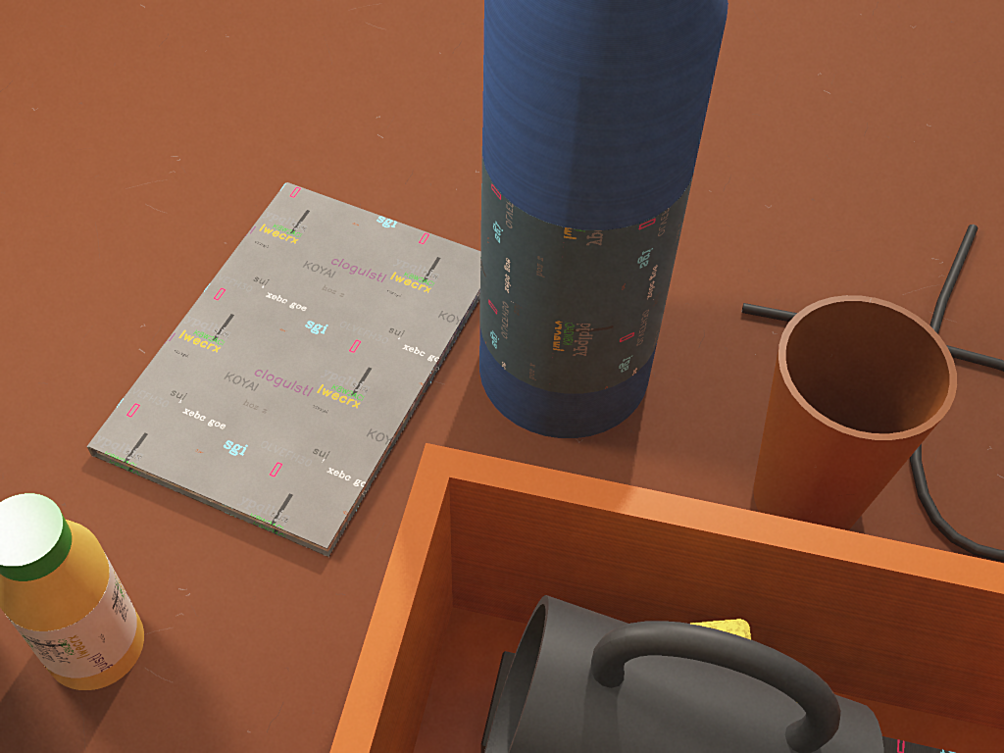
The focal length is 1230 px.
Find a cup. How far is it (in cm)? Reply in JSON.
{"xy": [856, 388], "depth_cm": 56.0}
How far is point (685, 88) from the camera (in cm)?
43.4
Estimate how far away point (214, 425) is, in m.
0.597
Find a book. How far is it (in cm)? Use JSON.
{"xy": [297, 367], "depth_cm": 61.8}
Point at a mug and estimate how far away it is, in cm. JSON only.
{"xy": [665, 692], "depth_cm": 37.1}
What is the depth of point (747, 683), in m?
0.384
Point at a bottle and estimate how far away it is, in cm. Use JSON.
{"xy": [65, 595], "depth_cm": 46.7}
